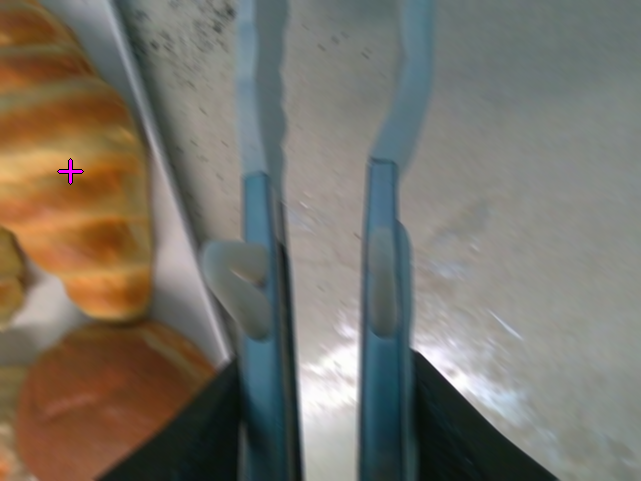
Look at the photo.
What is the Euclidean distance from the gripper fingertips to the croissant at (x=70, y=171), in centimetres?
12.8 cm

